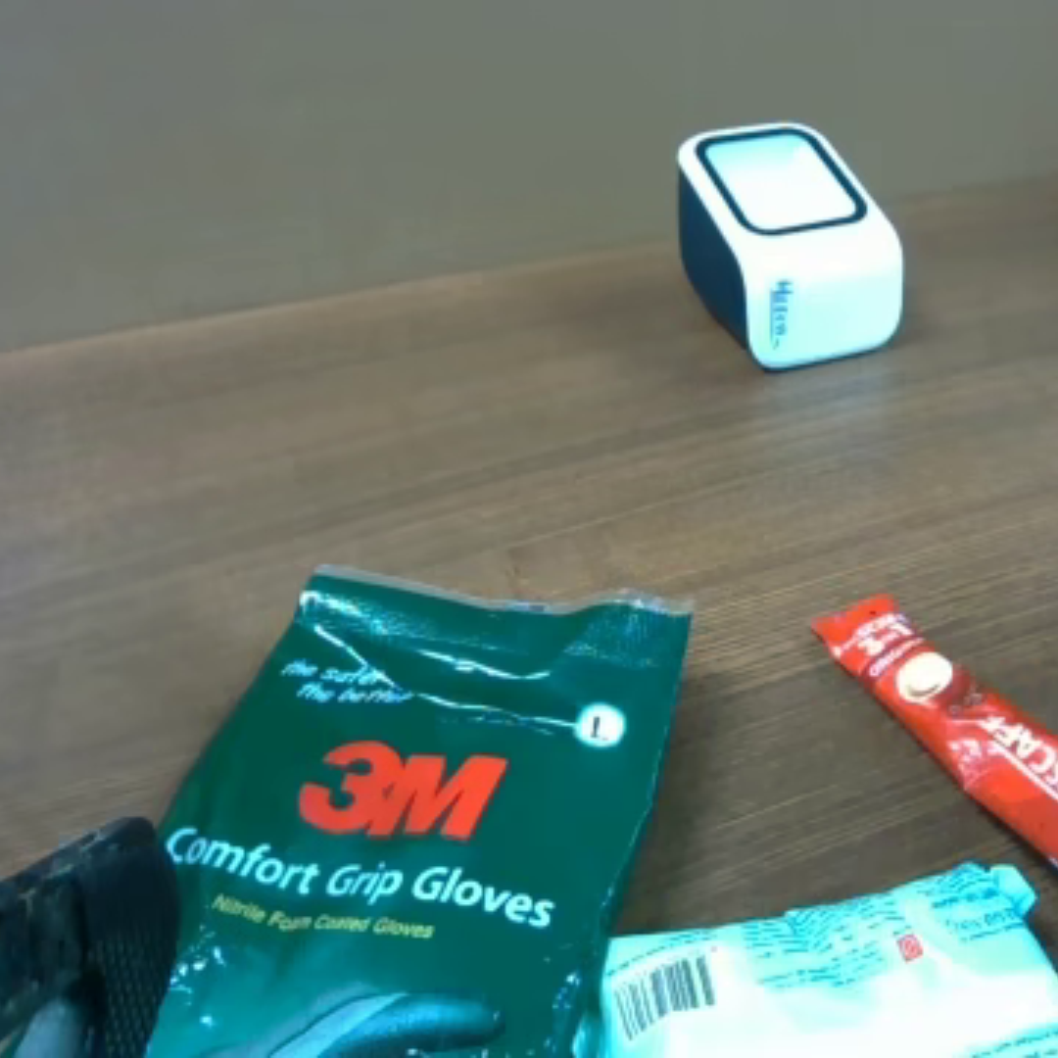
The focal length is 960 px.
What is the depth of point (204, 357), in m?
0.52
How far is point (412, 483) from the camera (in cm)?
41.7
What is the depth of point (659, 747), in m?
0.27
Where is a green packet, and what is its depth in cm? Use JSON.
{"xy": [412, 809], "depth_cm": 25.9}
